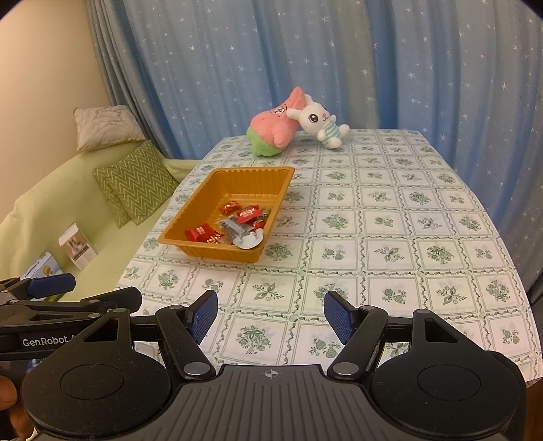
[request] Say the depth of pixel (190, 87). (Unit: metres) Use a full sentence.
[reply] Pixel (190, 87) lies at roughly 1.152 meters from the camera.
[request] From where this photo was taken, how far away is pixel (184, 287), in metres? Use a full sentence.
[reply] From the lens, pixel (184, 287) is about 0.441 meters away.
[request] Does the photo show a pink-and-green plush? (yes/no)
[reply] yes
[request] How far back from the silver wrapper at pixel (250, 239) is pixel (159, 63) along the optical axis, in metres? Use a full sentence. Not visible? Then just say 'None'.
[reply] Taking the silver wrapper at pixel (250, 239) as the reference, pixel (159, 63) is farther away by 0.719 meters.
[request] Tell me how far into the scene the orange plastic tray at pixel (203, 189) sits, measured from the camera. (Unit: metres) Use a full sentence. Not visible? Then just say 'None'.
[reply] The orange plastic tray at pixel (203, 189) appears at a camera distance of 0.576 meters.
[request] Give the pixel coordinates of the white rabbit plush. Not visible? Then just say 'None'.
[reply] (322, 123)
